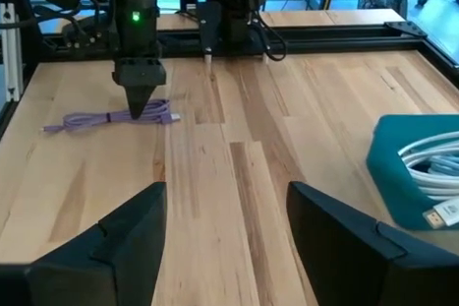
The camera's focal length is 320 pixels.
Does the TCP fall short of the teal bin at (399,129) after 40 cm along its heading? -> nope
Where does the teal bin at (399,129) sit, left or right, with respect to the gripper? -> right
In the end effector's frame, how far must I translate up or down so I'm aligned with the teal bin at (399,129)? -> down by 6.3 cm
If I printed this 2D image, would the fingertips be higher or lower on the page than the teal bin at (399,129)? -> lower
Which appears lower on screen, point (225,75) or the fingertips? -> the fingertips
